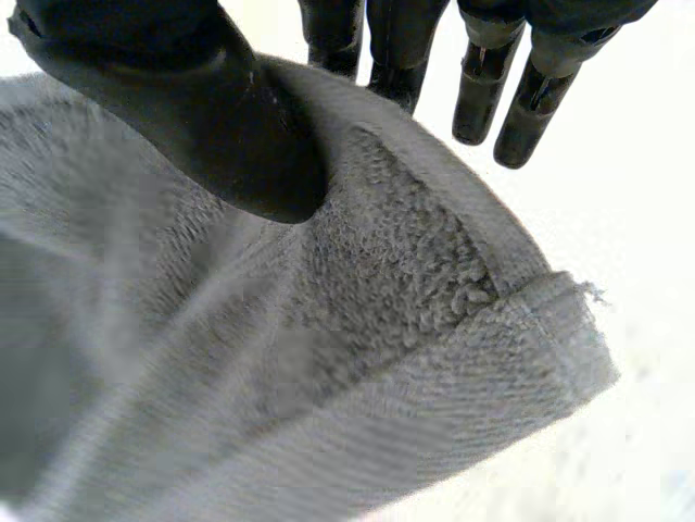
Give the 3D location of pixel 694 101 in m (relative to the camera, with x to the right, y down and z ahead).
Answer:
(0.494, -0.219, 0.597)

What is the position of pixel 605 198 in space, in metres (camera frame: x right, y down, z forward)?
(0.365, -0.082, 0.592)

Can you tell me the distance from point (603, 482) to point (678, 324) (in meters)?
0.221

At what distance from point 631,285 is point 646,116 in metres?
0.246

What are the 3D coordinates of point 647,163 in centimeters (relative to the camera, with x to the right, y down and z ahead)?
(42.6, -13.1, 59.3)

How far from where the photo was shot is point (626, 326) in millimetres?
537

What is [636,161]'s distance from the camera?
0.597 meters

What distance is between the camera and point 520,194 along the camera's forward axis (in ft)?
2.012

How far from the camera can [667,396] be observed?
49.8 cm

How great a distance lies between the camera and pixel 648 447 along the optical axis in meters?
0.478

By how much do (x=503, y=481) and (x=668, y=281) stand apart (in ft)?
1.102

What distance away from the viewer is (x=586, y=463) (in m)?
0.479

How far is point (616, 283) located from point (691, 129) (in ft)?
0.820

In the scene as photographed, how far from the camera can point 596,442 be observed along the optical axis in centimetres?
48.6

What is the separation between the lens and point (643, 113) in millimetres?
602

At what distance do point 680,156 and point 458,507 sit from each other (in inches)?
21.74

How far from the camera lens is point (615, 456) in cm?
47.9

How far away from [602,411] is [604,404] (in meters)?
0.010
